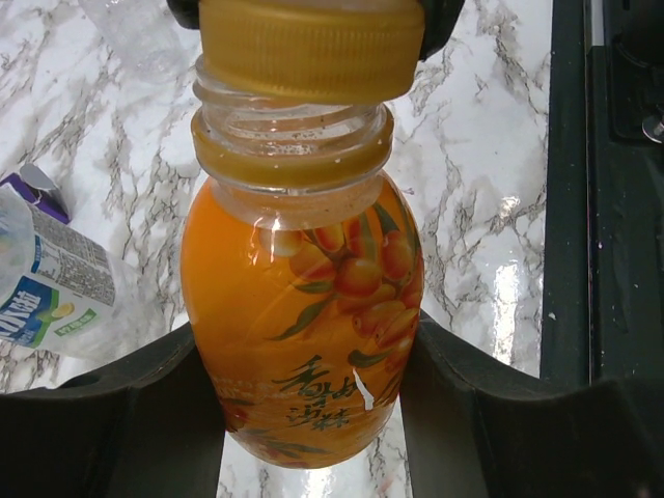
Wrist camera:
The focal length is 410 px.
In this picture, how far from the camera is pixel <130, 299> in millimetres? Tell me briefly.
Maybe 283 millimeters.

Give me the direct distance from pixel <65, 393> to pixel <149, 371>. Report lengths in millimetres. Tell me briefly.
Close to 17 millimeters.

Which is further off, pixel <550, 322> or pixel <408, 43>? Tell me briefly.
I'd go with pixel <550, 322>.

